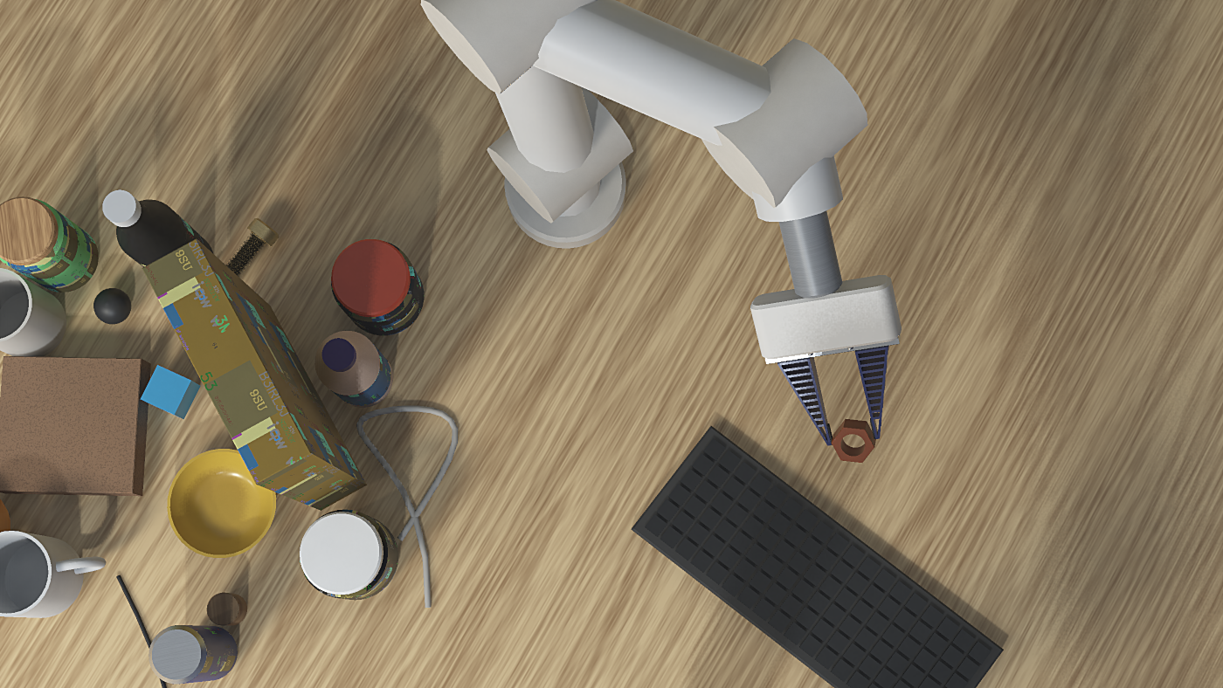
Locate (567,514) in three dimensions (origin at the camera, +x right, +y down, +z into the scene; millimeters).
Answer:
(-44, 170, 1738)

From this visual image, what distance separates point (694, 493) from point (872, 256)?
0.304 metres

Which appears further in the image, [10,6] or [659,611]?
[10,6]

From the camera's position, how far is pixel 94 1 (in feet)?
6.017

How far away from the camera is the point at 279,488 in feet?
4.972

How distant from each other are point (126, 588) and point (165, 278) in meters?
0.406

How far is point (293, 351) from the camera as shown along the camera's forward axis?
1750 millimetres

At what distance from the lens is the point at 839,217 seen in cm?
178.4

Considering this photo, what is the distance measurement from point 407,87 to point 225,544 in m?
0.502

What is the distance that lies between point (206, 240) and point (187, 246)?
319 mm

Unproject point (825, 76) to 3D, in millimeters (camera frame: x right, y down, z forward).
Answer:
(168, -209, 1365)

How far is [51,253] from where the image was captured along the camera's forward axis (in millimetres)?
1667

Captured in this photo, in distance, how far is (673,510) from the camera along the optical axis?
172.0cm

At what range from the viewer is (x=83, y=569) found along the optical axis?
1708 millimetres

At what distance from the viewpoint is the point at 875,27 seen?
181.8cm

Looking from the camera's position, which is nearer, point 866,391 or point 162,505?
point 866,391

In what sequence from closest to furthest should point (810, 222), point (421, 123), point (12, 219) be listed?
point (810, 222), point (12, 219), point (421, 123)
